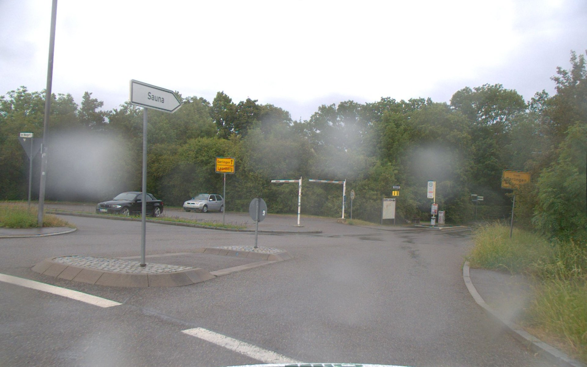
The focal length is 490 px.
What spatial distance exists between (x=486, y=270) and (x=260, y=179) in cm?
3161

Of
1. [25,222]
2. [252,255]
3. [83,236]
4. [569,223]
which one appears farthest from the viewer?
[25,222]

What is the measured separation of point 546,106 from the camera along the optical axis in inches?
705

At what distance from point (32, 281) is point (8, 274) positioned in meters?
0.60

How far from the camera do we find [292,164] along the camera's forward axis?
4302cm

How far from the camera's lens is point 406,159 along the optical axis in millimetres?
60944

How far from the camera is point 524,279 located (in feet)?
20.0

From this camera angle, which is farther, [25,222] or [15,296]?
[25,222]

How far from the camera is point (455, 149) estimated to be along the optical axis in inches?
2336

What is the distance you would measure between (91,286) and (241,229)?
50.0 feet

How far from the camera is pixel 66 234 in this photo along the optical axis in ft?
43.8

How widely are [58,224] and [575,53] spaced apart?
1832 centimetres

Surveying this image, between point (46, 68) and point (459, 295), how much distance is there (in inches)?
522

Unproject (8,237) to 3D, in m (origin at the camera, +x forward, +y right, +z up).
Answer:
(11.60, -6.82, -1.28)

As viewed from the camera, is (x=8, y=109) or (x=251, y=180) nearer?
(x=251, y=180)

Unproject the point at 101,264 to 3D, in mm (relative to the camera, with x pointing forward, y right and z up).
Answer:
(7395, -2951, -1192)

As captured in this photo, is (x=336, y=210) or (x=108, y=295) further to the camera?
(x=336, y=210)

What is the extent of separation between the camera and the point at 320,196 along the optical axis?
1614 inches

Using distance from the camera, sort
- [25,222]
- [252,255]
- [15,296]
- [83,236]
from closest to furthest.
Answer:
[15,296], [252,255], [83,236], [25,222]

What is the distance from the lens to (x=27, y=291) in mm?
6137

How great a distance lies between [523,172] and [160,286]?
17288 millimetres

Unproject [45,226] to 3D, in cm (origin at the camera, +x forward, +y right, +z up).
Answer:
(1506, -770, -132)

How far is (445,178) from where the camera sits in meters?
58.5
